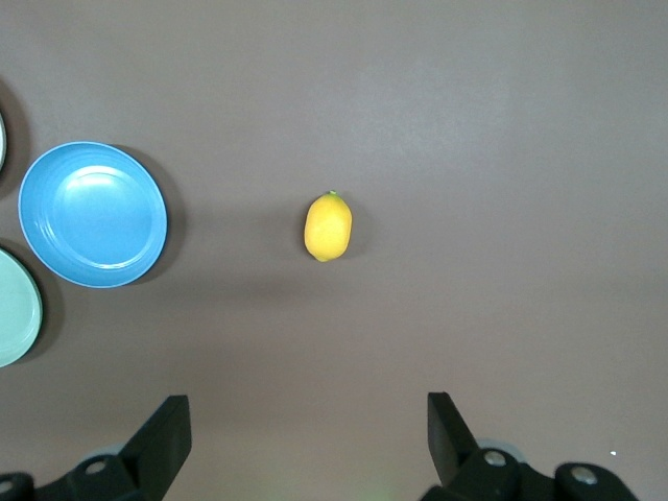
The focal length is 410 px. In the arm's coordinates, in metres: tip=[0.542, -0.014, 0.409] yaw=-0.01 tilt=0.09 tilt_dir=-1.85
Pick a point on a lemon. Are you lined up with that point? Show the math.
Lemon: at (328, 227)
Going straight down, the gripper lands at: (331, 243)
Error right in the image ≈ -0.004 m
Error up in the image ≈ 0.022 m
Image right, in the arm's axes = (cos(yaw), sin(yaw)) = (cos(-0.01), sin(-0.01)) = (1.000, -0.010)
Image up, in the arm's axes = (-sin(yaw), cos(yaw)) = (0.010, 1.000)
Move = error right × image right + error up × image up = -0.004 × (1.000, -0.010) + 0.022 × (0.010, 1.000) = (-0.004, 0.022) m
Goal = tip + move = (0.542, -0.014) + (-0.004, 0.022) = (0.538, 0.008) m
Distance to move = √((-0.004)² + 0.022²) = 0.022 m
Lined up (within 0.02 m)? 0.022 ≥ 0.02, so no
